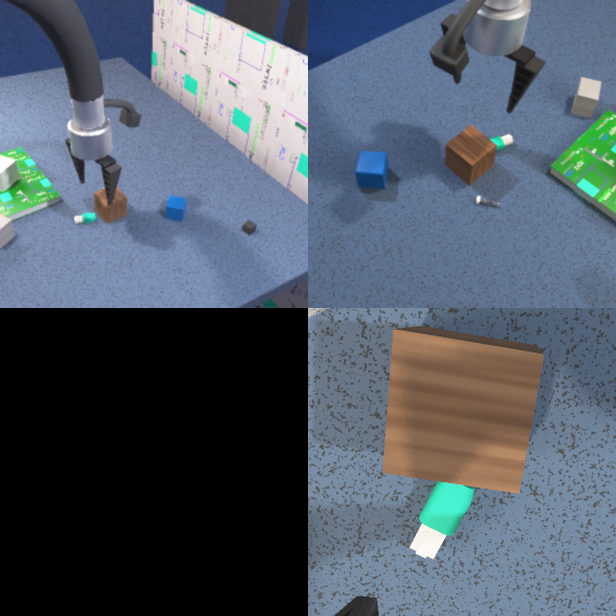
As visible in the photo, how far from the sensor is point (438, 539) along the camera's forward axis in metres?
0.21

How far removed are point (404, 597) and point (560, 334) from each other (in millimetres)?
142

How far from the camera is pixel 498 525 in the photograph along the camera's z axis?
215 mm

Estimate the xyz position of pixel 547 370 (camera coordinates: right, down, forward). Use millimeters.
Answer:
(35, -37, 192)

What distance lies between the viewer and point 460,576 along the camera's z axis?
224mm

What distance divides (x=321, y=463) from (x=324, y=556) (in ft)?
0.15

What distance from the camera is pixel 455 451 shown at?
15.7 centimetres

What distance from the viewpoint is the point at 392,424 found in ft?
0.52

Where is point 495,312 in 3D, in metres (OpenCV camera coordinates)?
(0.013, -0.059, 0.188)

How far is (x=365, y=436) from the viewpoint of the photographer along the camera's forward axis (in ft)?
0.68

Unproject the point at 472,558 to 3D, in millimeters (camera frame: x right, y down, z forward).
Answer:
(5, 46, 221)

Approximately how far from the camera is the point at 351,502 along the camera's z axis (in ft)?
0.72

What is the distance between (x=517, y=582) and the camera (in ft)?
0.73

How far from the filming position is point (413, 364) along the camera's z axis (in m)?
0.15
